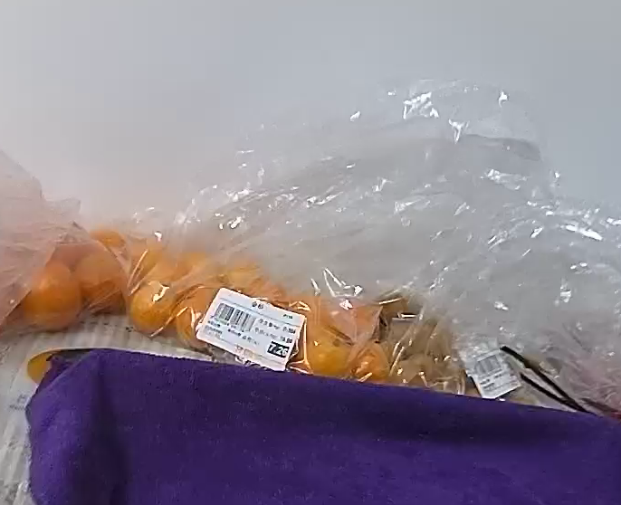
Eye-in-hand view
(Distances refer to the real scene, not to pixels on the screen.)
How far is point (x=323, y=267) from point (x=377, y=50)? 16.5 cm
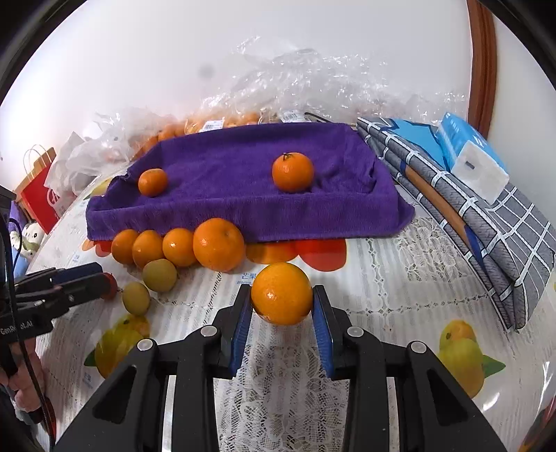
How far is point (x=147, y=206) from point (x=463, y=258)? 30.1 cm
